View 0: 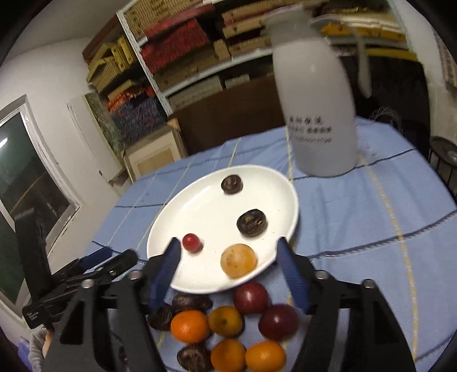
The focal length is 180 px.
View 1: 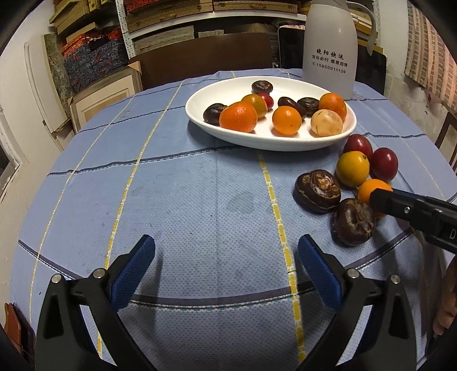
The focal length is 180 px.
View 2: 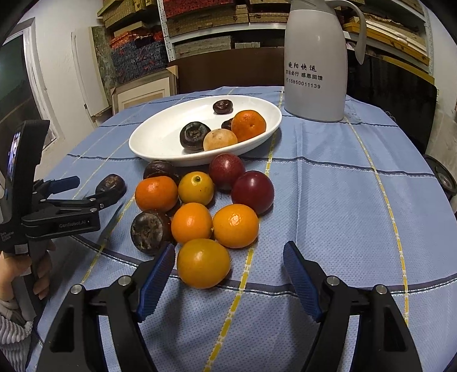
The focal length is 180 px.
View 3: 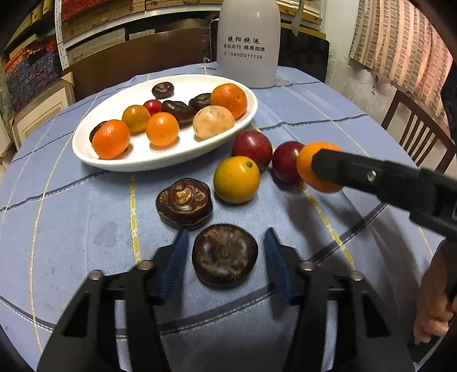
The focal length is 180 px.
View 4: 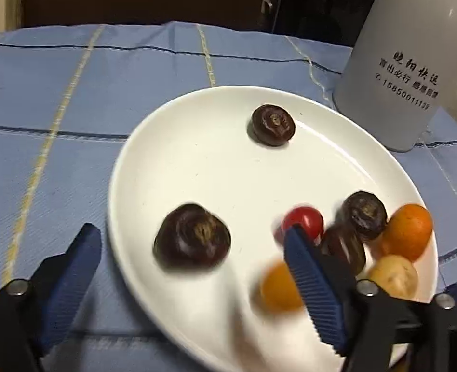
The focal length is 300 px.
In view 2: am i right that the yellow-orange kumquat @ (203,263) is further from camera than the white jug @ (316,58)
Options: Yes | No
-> No
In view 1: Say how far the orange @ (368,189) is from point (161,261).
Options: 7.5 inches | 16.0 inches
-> 7.5 inches
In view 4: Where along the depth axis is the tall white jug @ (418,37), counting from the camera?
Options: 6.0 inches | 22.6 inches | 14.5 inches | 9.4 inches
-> 9.4 inches
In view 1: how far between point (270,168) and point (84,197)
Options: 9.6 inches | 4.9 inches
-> 9.6 inches
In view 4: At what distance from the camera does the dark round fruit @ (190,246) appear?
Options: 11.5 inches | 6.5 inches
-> 6.5 inches
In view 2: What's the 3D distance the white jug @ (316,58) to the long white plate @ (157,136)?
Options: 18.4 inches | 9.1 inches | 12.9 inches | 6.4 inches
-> 12.9 inches
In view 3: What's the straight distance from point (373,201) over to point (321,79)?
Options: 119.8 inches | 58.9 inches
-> 58.9 inches
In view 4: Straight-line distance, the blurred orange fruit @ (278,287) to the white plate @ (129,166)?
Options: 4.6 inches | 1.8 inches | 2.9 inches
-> 4.6 inches
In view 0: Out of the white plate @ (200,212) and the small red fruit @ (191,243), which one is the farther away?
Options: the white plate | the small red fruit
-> the white plate
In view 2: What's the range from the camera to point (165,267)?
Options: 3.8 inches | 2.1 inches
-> 3.8 inches
